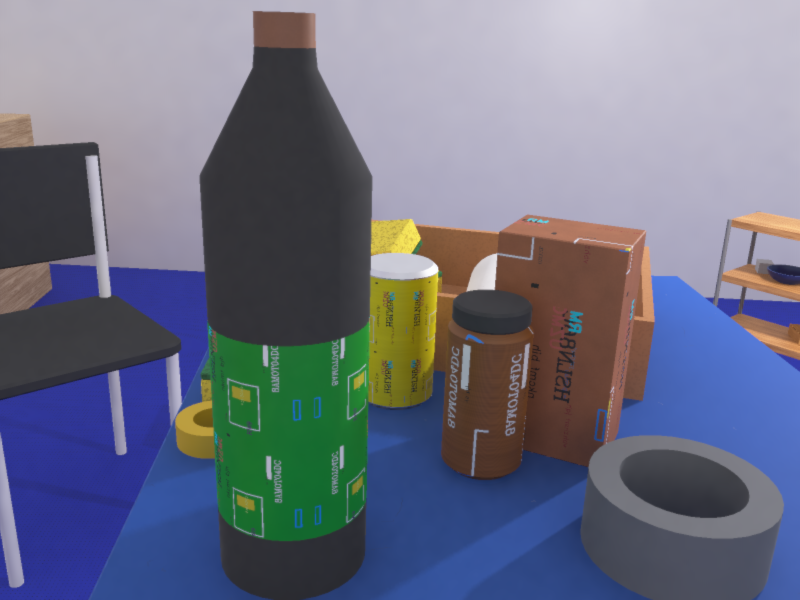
By my estimate, the can at [402, 330] is sixty-two centimetres from the camera.
Behind the bottle at [288, 323], at a greater camera distance, sits the spot at pixel [680, 594], by six centimetres.
Of the spot at pixel [512, 89] and the spot at pixel [506, 422], the lower depth value goes to the spot at pixel [506, 422].
From the camera's viewpoint, the closer of the spot at pixel [583, 445] and the spot at pixel [38, 328] is the spot at pixel [583, 445].
The distance from the camera to the jar at [486, 383] comes out to fifty-two centimetres.
Seen from the camera, the spot at pixel [442, 500] lies at a depth of fifty-three centimetres.
Measured from the camera, the spot at pixel [427, 358] is sixty-five centimetres away.
